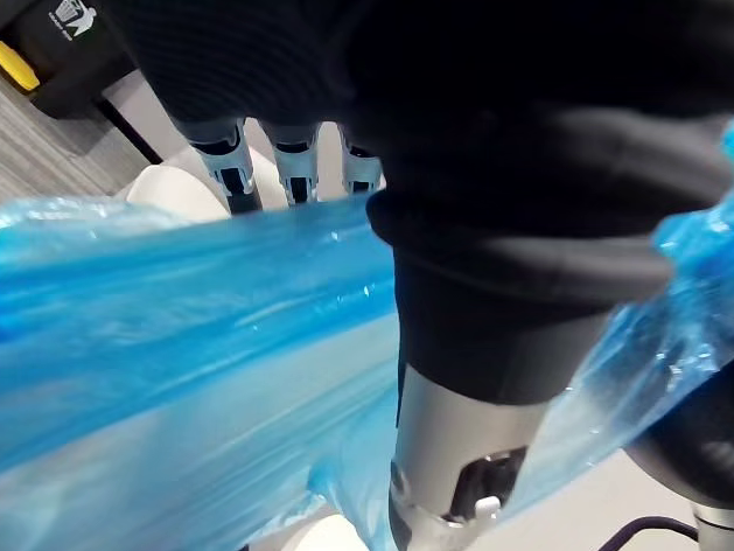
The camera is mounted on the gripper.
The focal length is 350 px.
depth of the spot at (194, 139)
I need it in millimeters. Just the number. 112
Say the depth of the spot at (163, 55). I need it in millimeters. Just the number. 73
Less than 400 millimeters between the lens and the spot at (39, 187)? nope
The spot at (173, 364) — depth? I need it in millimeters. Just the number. 102
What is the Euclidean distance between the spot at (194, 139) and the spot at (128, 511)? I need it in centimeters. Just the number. 15.5
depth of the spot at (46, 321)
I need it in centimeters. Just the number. 9.2
